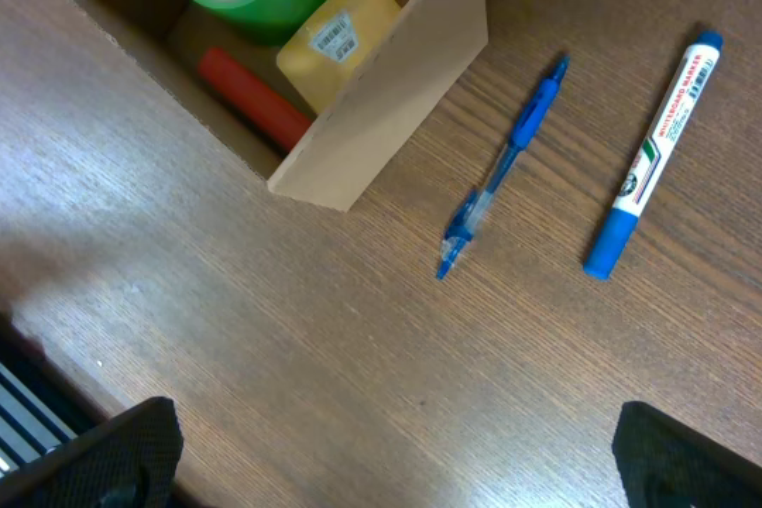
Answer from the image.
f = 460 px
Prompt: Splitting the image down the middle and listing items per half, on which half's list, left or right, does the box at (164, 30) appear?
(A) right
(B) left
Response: B

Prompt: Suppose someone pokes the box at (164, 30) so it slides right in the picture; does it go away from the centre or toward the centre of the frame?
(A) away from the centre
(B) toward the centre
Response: B

